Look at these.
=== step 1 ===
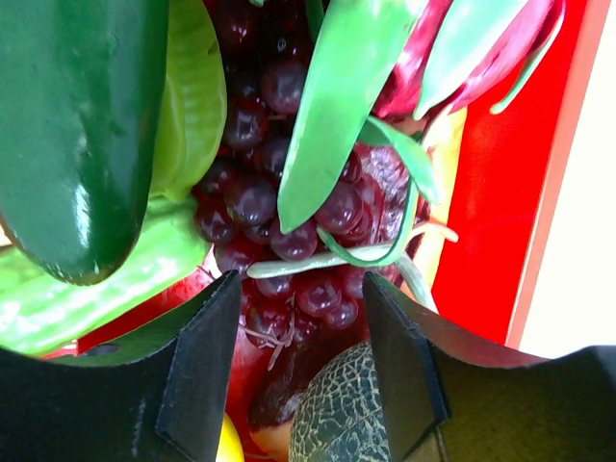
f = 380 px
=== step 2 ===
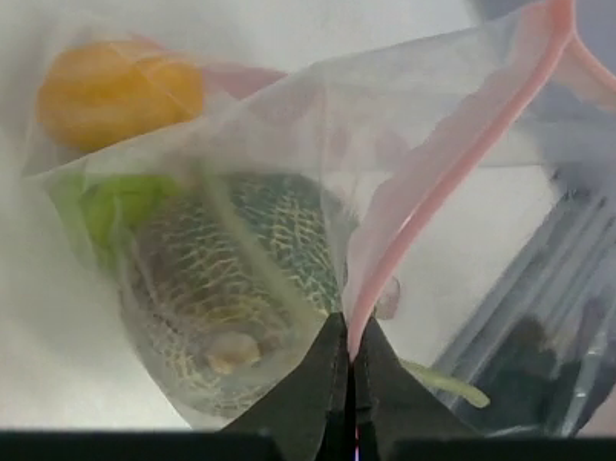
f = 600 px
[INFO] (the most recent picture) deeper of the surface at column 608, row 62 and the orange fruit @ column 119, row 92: surface at column 608, row 62
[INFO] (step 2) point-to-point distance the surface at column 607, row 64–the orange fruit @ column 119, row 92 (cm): 51
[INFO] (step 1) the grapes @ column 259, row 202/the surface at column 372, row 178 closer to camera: grapes @ column 259, row 202
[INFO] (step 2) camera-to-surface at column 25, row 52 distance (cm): 35
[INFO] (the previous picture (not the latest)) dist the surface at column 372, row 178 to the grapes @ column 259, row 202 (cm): 8
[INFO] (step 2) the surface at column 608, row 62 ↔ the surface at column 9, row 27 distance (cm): 56
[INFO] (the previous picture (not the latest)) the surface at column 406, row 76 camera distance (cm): 12
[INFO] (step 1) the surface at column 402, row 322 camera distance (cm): 10
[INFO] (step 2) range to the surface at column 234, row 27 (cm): 43
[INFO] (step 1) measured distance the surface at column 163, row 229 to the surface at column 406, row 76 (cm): 11
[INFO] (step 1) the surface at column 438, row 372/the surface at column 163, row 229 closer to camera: surface at column 438, row 372
